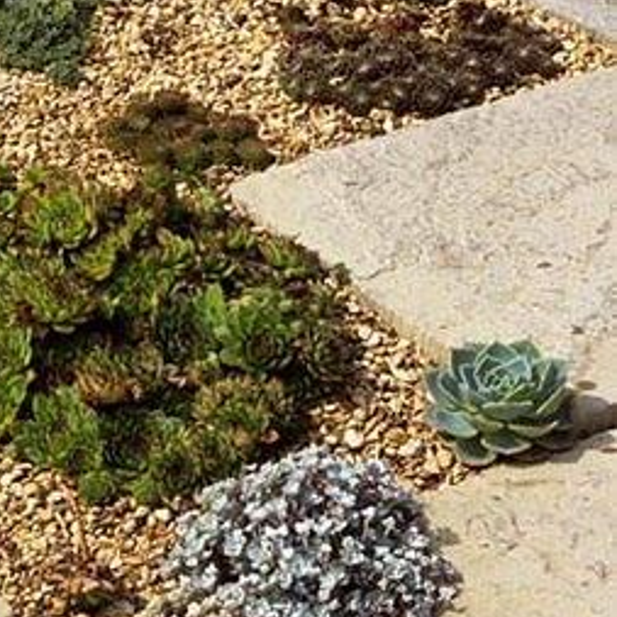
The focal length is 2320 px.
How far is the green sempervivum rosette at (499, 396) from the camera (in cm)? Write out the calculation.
Edge pixels: (427, 403), (573, 403)
Actual size ~ 27.8 cm
Apparent size = 573 - 427 = 146 px
Distance from the camera = focal length * actual size / apparent size = 2320 * 27.8 / 146 = 441.8 cm
